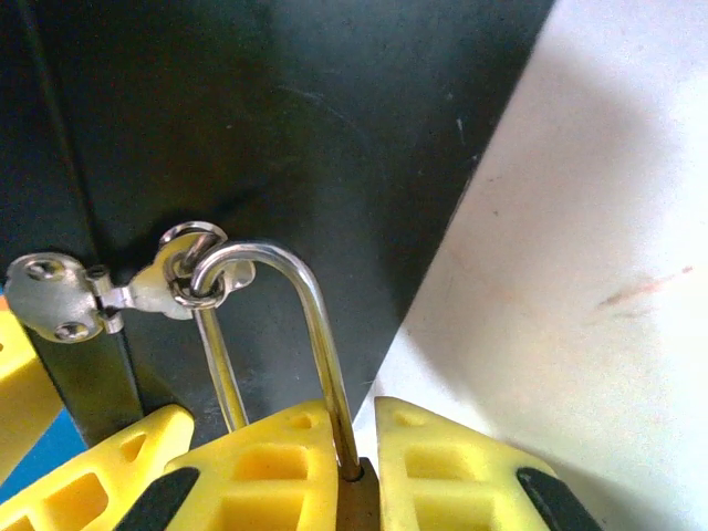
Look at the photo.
- straight-line distance the padlock at (x=324, y=347) to the hasp at (x=66, y=299): 48 mm
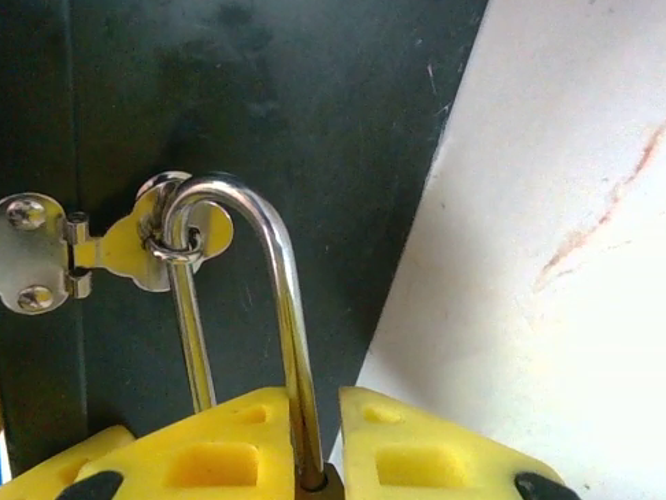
- straight-line distance the spot at (x=47, y=456) to the spot at (x=245, y=270): 53 mm
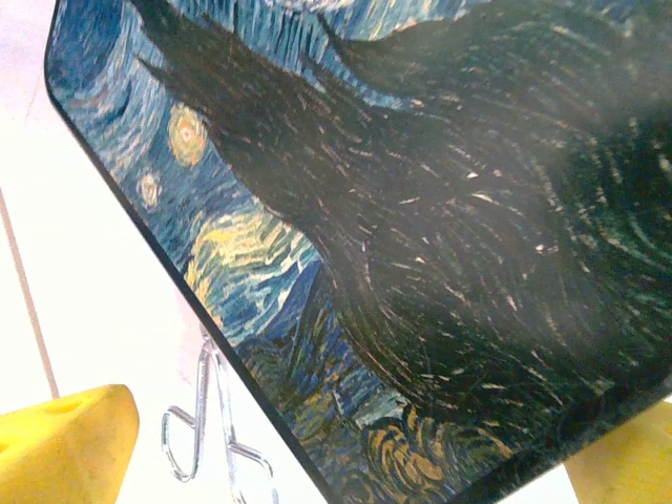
- straight-line distance the spot at (x=596, y=476) to the spot at (x=33, y=435): 102 mm
